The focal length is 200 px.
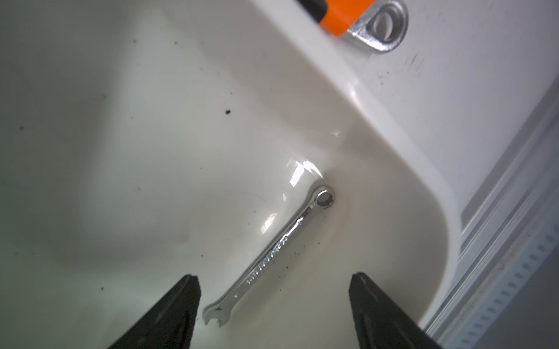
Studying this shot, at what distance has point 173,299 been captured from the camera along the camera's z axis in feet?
0.248

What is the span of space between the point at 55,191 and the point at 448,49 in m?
0.221

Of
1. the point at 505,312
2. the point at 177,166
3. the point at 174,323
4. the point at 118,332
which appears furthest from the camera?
the point at 505,312

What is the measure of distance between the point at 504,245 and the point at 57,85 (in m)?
0.335

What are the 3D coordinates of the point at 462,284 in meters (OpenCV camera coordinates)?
(0.178, 0.101, 0.187)

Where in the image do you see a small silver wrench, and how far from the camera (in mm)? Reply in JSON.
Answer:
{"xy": [277, 246], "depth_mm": 130}

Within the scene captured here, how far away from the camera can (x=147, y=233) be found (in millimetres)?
111

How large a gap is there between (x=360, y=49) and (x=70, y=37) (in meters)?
0.130

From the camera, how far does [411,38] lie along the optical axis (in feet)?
0.349

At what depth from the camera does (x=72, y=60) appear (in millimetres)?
81

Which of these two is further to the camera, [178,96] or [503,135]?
[503,135]

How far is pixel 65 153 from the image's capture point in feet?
0.296

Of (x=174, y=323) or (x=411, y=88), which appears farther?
(x=411, y=88)

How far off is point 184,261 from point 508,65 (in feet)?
0.778

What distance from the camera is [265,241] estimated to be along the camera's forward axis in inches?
5.02

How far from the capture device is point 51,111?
85mm

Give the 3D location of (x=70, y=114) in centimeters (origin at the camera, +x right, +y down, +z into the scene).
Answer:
(-9.1, -2.4, 8.6)

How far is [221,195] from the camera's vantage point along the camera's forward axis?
0.112 metres
